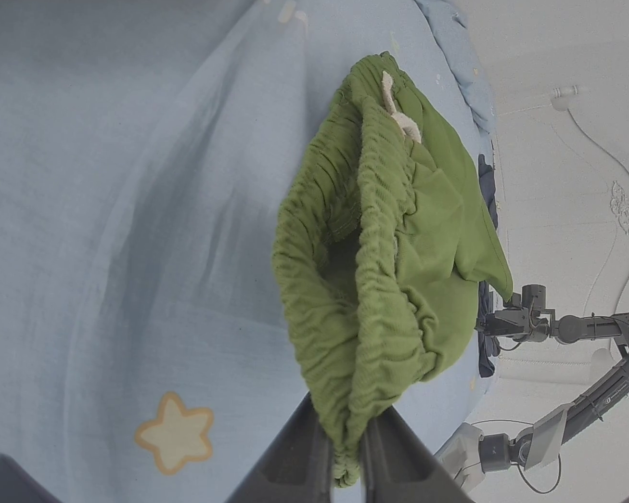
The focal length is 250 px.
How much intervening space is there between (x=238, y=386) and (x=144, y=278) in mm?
64

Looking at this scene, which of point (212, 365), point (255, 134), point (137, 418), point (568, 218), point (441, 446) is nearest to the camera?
point (137, 418)

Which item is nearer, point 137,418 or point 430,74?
point 137,418

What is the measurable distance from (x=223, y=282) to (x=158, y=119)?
0.07 metres

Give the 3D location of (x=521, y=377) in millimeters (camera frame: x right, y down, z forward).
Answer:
(756, 471, 666)

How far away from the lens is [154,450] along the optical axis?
0.08 meters

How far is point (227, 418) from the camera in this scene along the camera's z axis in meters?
0.10

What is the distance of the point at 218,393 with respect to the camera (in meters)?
0.10

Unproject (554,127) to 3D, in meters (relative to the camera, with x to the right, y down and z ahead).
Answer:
(1.107, -0.604, 0.781)

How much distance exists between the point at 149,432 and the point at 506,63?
83.54 inches

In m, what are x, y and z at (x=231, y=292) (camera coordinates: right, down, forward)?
(-0.038, 0.019, 0.111)

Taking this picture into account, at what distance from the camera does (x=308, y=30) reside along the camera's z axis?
151mm

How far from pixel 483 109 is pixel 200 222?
3.132 ft

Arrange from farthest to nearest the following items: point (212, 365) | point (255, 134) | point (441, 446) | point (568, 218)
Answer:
point (568, 218) → point (441, 446) → point (255, 134) → point (212, 365)

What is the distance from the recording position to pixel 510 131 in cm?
94.9

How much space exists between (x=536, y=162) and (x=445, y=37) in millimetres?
763

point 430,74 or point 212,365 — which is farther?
point 430,74

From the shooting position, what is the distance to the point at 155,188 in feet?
0.29

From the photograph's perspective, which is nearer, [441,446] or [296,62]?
[296,62]

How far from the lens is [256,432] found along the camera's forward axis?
11.0 centimetres

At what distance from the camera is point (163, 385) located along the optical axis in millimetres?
85

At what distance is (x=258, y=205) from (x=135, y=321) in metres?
0.07

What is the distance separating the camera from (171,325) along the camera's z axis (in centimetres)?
9.1
